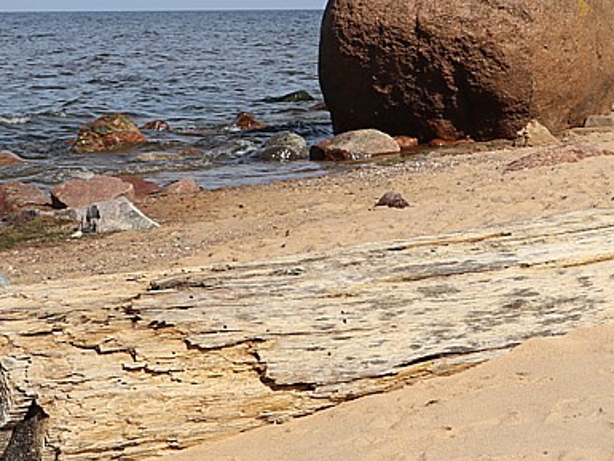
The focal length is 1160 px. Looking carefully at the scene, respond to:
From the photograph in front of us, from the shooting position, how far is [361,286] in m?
4.47

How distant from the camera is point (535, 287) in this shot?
479 centimetres

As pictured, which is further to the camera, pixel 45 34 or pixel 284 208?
pixel 45 34

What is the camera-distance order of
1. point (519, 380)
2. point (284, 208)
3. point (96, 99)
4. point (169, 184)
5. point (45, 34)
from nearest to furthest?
point (519, 380), point (284, 208), point (169, 184), point (96, 99), point (45, 34)

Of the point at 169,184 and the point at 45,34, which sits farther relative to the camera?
the point at 45,34

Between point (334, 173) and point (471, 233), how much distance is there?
831 cm

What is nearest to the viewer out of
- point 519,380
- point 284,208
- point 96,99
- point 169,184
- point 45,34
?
point 519,380

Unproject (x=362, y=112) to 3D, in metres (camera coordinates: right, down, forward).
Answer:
(0.71, -1.50, 14.62)

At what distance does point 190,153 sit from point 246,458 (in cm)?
1205

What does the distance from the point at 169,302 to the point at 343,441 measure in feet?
2.62

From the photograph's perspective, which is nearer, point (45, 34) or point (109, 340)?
point (109, 340)

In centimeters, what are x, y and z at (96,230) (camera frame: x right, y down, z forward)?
(-191, 0, 1061)

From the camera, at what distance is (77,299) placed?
4.10 m

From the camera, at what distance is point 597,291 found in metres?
4.93

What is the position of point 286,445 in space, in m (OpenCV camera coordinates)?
(-0.07, 0.78, 4.22)

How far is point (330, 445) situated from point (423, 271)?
2.74 ft

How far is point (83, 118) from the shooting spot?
2124 cm

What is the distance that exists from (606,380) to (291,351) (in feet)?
4.00

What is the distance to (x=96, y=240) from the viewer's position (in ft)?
33.2

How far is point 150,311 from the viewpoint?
4135 millimetres

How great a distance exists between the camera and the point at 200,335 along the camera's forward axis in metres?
4.18

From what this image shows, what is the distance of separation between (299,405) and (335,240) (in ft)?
14.1

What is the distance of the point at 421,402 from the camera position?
4421 millimetres
